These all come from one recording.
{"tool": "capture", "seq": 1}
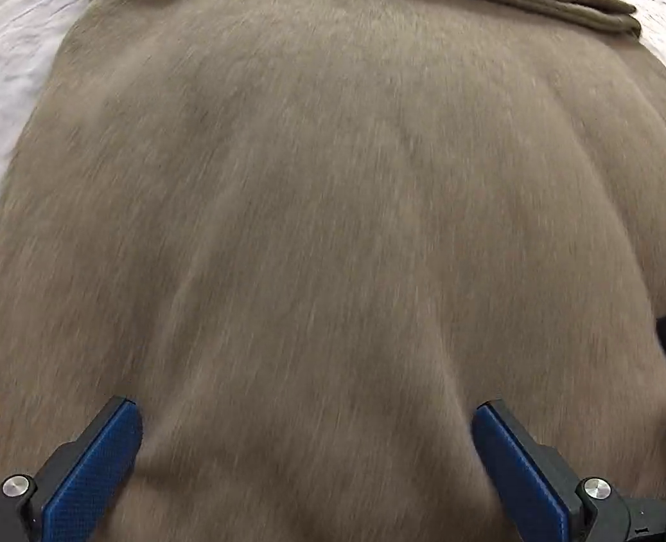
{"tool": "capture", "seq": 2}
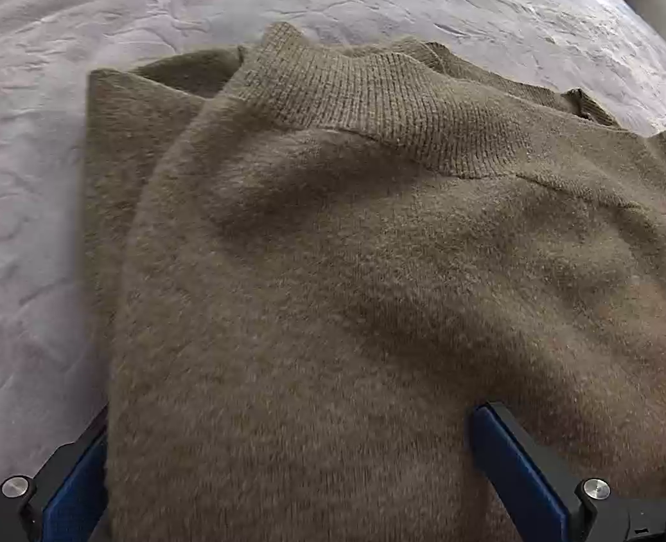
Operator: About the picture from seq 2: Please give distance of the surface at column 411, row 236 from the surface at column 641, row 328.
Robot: 120 millimetres
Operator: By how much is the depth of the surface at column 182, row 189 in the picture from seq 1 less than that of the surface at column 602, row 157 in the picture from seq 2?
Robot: 72 millimetres
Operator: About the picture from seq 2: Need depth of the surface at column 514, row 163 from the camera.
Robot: 154 millimetres
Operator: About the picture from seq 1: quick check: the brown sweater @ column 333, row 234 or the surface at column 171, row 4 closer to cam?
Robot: the brown sweater @ column 333, row 234
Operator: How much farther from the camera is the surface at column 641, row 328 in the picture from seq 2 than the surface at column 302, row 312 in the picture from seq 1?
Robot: 28 millimetres
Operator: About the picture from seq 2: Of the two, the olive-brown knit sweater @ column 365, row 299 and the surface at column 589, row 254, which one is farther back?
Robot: the surface at column 589, row 254
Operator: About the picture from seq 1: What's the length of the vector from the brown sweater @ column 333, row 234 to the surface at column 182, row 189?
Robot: 51 millimetres
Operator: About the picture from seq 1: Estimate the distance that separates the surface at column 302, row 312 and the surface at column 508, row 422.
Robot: 64 millimetres
